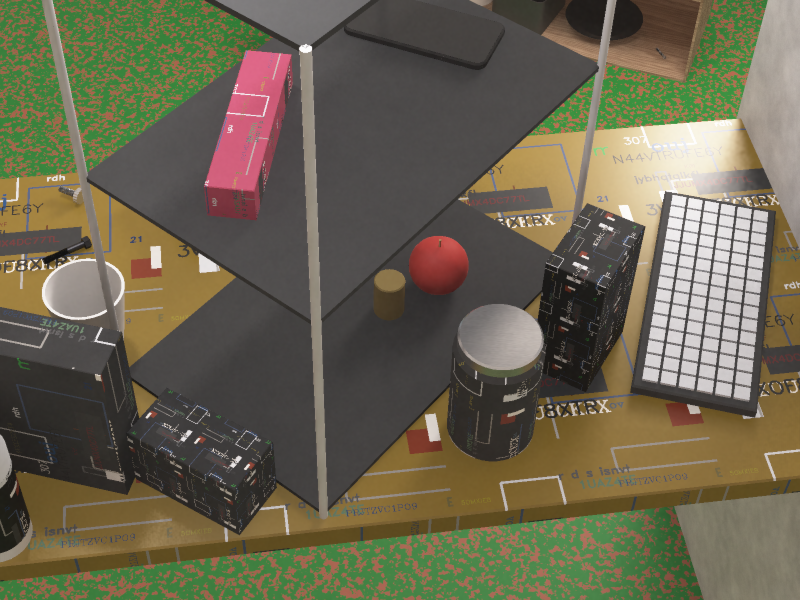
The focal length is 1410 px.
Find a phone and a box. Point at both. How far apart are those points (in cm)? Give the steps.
Phone: pixel (429, 31), depth ~ 139.3 cm
Box: pixel (587, 294), depth ~ 137.1 cm
Gap in the image plane ~ 30.2 cm
Depth gap = 139.3 - 137.1 = 2.2 cm
Total distance = sqrt(gap in the image plane**2 + depth gap**2) = sqrt(30.2**2 + 2.2**2) = 30.3 cm
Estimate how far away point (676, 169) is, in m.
1.703
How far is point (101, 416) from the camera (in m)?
1.286
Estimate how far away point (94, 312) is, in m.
1.503
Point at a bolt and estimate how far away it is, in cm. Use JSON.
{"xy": [68, 250], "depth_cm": 158.2}
